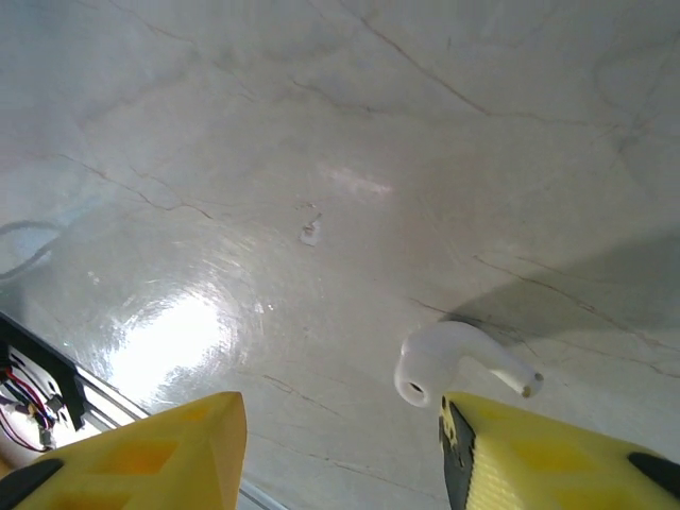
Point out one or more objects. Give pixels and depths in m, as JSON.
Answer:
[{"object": "loose earbud", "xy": [457, 356], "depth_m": 0.102}, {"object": "table", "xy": [320, 128], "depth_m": 0.098}]

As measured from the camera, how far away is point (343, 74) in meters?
0.09

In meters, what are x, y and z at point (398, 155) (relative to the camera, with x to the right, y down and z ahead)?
(0.014, -0.022, 0.092)

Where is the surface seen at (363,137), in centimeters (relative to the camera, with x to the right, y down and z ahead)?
(0.7, -2.7, 9.4)

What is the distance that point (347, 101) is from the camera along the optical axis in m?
0.09

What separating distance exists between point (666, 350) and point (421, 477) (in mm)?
90

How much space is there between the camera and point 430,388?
0.10m

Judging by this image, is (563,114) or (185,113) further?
(185,113)

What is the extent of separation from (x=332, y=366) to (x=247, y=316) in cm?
3.5

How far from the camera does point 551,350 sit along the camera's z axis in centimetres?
9.6

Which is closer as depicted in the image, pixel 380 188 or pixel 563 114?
pixel 563 114

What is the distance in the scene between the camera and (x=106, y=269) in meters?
0.18

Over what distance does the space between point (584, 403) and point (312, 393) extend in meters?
0.09

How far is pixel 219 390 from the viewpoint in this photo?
18.4cm

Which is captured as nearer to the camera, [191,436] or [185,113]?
[191,436]

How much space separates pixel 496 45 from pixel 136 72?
0.10 m

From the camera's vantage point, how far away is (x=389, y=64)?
8.4 centimetres

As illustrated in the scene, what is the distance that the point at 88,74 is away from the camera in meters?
0.13
